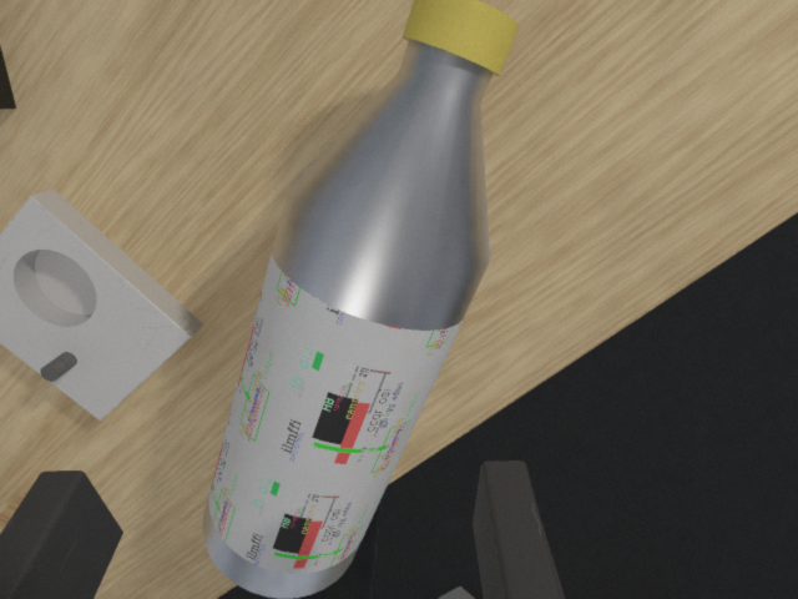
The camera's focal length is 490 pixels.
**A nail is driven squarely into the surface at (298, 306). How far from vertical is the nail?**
Roughly 31°.

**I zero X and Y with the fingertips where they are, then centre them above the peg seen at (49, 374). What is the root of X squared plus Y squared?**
Roughly 13.2 cm.

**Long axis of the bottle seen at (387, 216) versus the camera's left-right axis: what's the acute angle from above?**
Roughly 70°.

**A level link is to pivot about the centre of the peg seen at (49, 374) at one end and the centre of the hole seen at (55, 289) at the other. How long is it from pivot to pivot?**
Roughly 3.4 cm.

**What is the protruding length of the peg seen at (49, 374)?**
Roughly 1.2 cm.

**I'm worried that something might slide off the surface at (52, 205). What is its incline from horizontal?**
Roughly 89°.

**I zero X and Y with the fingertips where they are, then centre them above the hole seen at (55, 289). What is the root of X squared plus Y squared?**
Roughly 12.6 cm.

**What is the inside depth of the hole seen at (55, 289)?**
Roughly 1.2 cm.

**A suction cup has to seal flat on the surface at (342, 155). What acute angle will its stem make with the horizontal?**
Roughly 34°.

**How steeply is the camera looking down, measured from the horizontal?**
Roughly 66°.

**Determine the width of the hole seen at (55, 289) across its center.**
Roughly 3.5 cm.

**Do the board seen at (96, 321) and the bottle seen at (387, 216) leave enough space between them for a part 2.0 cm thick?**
Yes.

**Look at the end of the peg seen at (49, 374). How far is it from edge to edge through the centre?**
Roughly 0.8 cm.

